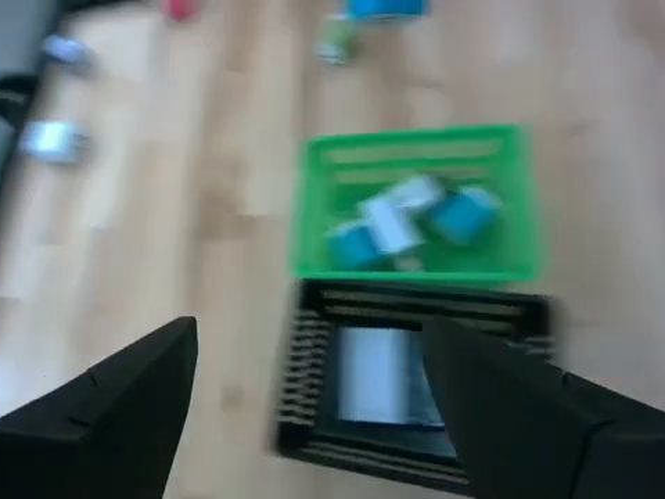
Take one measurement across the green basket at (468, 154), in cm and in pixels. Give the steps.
Physical size ≈ 15.2 cm
Edges: (297, 217), (535, 202)
Size in the image = √((535 - 297)² + (217 - 202)²) = 238 px
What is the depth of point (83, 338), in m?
0.391
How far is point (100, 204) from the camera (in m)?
0.449
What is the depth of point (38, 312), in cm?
41.7
